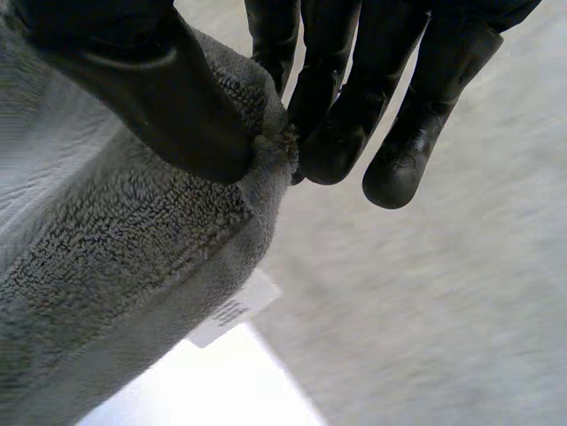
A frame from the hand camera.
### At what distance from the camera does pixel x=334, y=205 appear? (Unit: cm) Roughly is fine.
Depth: 65 cm.

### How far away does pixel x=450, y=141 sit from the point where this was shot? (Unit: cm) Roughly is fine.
Roughly 59 cm.

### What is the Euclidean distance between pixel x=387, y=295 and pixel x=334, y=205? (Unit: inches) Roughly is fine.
Best guess: 7 in.

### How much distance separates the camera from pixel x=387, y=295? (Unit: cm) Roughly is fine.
It's roughly 63 cm from the lens.

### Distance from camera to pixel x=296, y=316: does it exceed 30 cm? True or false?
True.

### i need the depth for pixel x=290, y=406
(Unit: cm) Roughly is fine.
About 64 cm.

